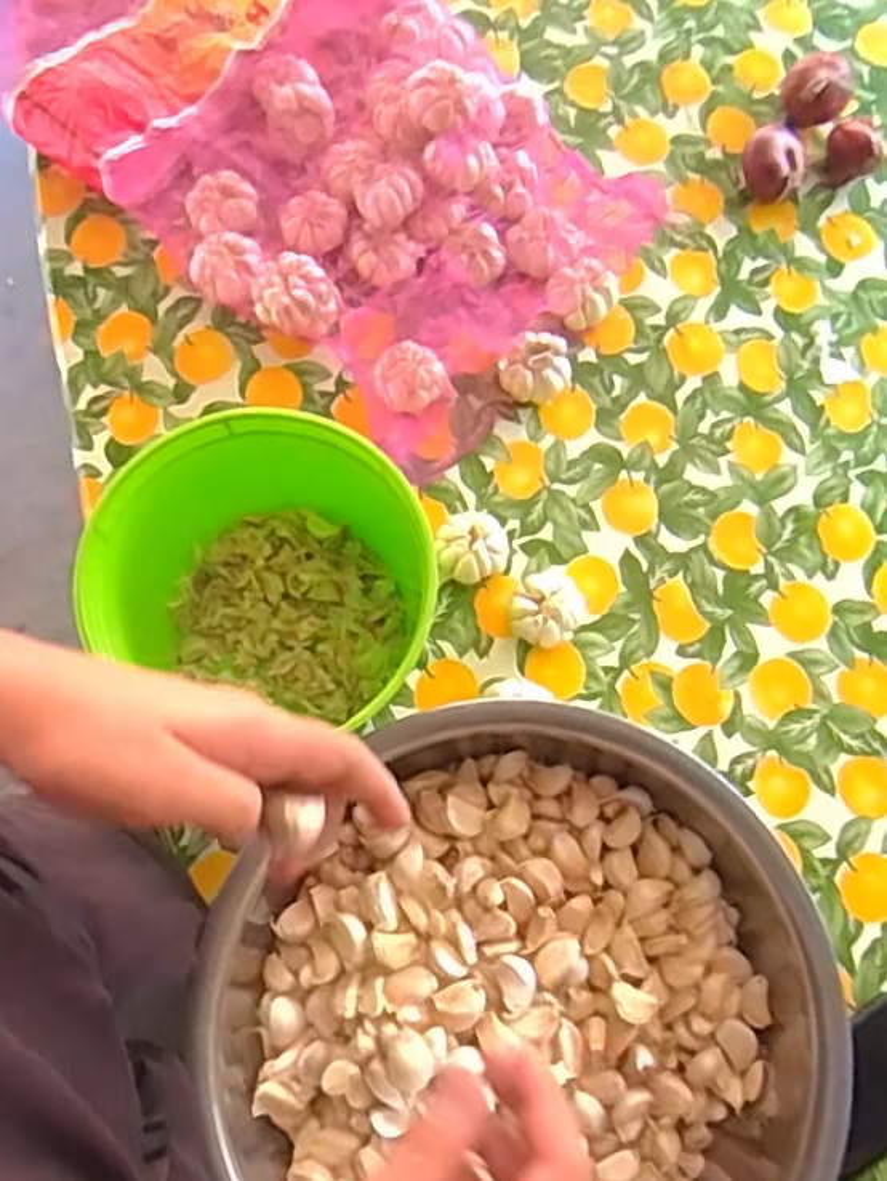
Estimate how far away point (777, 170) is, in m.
0.790
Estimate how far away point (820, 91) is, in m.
0.810
